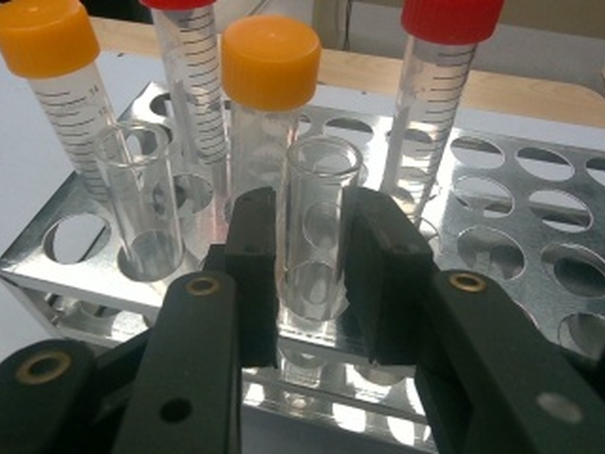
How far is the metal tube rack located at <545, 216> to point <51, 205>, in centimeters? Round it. Around 16 cm.
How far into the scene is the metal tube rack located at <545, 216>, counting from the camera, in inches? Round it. Around 5 in.
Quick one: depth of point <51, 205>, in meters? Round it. Around 0.12 m.
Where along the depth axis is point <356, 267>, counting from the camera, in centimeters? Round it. Around 9 cm.
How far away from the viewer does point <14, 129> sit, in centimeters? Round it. Around 26 cm.
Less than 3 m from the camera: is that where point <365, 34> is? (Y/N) Y.
